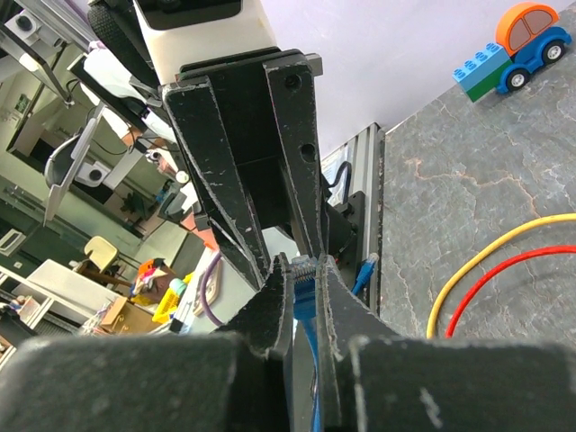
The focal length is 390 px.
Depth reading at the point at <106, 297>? approx. 149.4 in
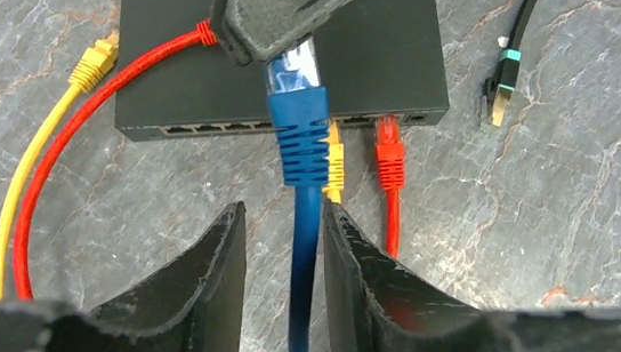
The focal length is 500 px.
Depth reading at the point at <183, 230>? approx. 9.7 in
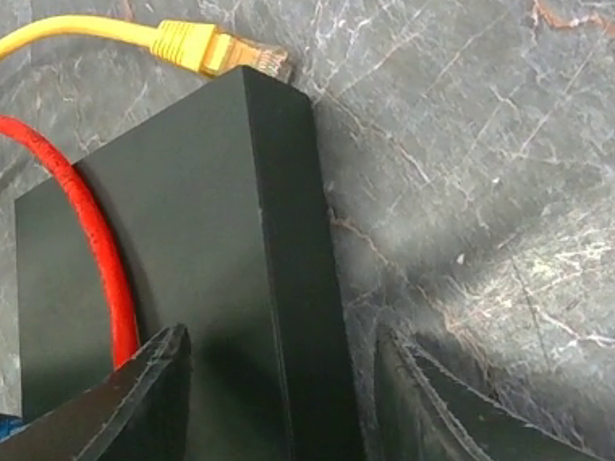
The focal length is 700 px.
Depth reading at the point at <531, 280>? approx. 5.4 in
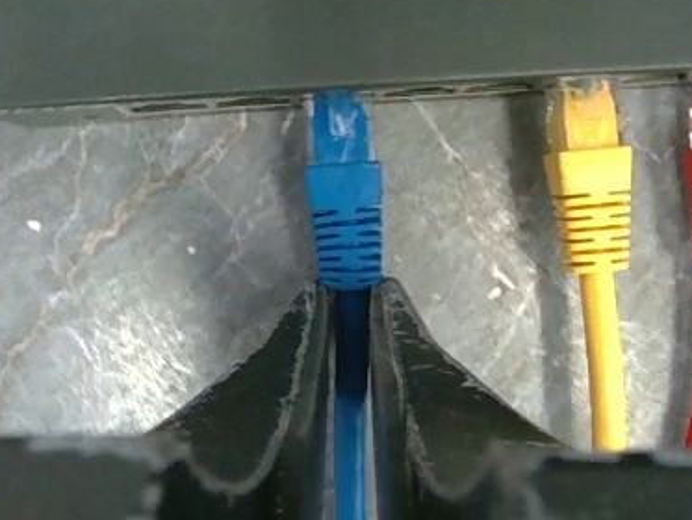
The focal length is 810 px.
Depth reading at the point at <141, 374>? approx. 6.0 in
